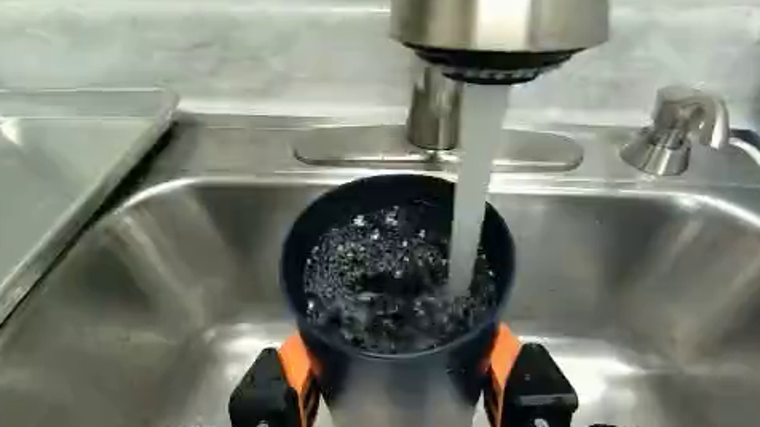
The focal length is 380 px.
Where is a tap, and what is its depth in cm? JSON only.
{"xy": [687, 111], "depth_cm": 28.5}
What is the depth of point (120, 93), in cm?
38.0
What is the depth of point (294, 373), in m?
0.146
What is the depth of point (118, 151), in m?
0.353
